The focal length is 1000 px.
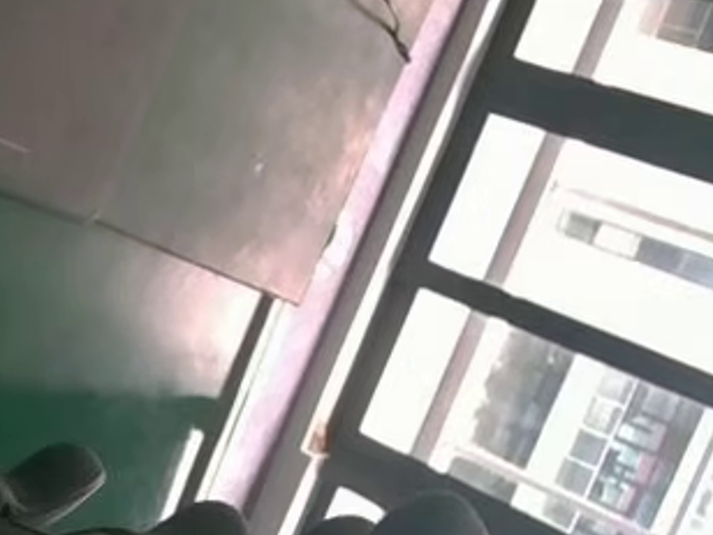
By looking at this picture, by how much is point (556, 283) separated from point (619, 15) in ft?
2.622

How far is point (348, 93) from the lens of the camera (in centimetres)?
65.6

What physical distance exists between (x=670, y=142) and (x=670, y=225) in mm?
242

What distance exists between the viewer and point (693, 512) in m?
2.861

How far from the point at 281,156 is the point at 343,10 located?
0.303ft

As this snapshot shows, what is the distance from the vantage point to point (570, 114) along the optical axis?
10.128ft

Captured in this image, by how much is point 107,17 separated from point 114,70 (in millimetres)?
26

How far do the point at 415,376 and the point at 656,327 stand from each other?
2.265 feet

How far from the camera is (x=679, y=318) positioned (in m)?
2.955

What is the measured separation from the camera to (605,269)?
3024mm

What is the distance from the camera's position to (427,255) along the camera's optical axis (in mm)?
2964

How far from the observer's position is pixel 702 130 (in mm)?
3020

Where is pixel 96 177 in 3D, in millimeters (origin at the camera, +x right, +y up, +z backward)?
(-113, 39, -420)

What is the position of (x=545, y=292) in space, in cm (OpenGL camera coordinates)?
(53.9, -7.5, -304.6)

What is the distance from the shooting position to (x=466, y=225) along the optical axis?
118.43 inches

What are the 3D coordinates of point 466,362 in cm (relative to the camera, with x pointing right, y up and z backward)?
(31.3, -28.2, -304.9)

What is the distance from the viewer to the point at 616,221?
304.1 cm
